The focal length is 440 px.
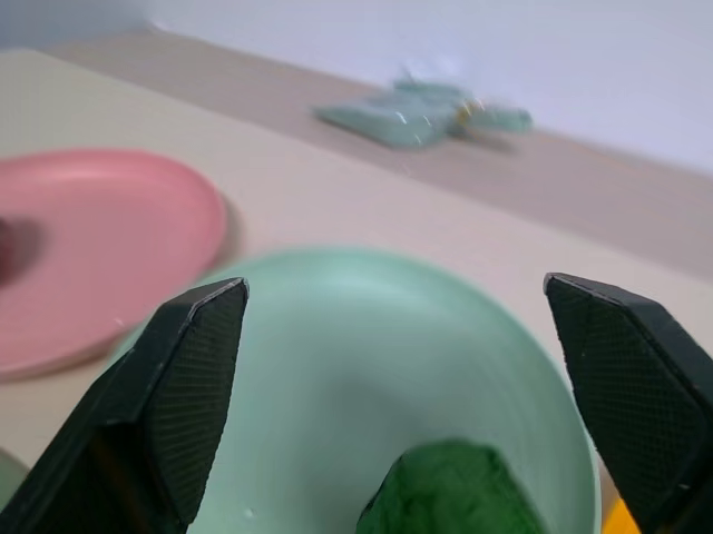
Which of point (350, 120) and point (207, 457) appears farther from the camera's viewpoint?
point (350, 120)

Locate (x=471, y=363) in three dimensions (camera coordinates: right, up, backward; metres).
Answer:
(0.056, -0.045, -0.204)

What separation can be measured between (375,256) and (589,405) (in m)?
0.164

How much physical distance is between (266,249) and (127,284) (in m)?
0.080

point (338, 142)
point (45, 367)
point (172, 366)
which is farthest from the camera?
point (338, 142)

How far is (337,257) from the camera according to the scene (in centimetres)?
24.6

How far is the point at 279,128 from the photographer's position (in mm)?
426

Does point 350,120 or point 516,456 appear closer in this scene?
point 516,456

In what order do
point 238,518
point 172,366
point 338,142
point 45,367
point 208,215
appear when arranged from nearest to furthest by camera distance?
point 172,366 → point 238,518 → point 45,367 → point 208,215 → point 338,142

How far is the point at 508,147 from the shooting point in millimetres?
420

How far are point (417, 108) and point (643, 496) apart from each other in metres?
0.408

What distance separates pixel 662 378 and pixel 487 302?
0.152m

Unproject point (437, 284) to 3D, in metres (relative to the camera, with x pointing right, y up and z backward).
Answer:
(0.045, -0.009, -0.228)

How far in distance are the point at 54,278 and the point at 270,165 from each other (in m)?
0.182

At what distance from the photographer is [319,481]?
165mm

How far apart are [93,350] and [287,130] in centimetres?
28.6

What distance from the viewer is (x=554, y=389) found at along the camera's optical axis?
0.179 m

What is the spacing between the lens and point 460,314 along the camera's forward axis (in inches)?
8.60

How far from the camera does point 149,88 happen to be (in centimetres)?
49.7

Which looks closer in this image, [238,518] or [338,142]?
[238,518]

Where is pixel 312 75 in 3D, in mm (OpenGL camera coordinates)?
(-49, 245, -561)

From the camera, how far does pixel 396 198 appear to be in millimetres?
335

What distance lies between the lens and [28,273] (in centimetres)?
24.5
